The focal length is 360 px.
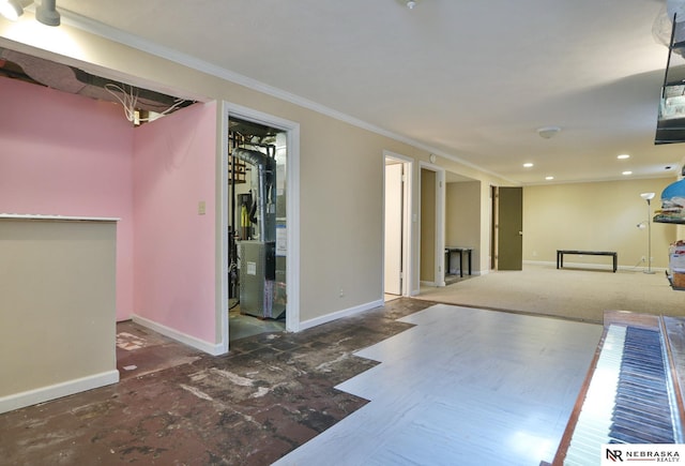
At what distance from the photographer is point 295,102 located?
11.7ft

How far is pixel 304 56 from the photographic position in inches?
105

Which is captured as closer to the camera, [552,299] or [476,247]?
[552,299]

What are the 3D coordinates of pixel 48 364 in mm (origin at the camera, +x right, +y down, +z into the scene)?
(-1789, 802, 2164)

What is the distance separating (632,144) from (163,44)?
6.36 m

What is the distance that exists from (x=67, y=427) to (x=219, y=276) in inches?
52.8

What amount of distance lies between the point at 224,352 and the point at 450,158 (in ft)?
17.2

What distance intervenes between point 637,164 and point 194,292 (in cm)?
846

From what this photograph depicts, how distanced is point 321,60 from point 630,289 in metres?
6.49

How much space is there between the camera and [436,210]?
631 centimetres

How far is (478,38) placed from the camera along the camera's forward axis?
7.81 feet

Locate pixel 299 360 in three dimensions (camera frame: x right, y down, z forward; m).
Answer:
(-0.34, 1.01, 2.83)

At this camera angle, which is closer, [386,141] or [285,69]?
[285,69]

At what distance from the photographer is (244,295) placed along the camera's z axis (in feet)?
14.3

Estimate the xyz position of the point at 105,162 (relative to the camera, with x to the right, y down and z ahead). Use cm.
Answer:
(-253, -75, 380)

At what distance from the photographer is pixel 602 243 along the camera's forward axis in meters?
9.29

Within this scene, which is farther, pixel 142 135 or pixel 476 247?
pixel 476 247

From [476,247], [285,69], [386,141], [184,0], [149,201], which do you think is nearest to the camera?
[184,0]

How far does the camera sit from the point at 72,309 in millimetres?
2248

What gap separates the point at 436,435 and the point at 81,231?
8.00ft

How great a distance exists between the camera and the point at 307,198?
12.2ft

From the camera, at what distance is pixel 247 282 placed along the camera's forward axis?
14.1ft

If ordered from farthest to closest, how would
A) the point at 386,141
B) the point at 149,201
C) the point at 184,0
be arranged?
the point at 386,141, the point at 149,201, the point at 184,0
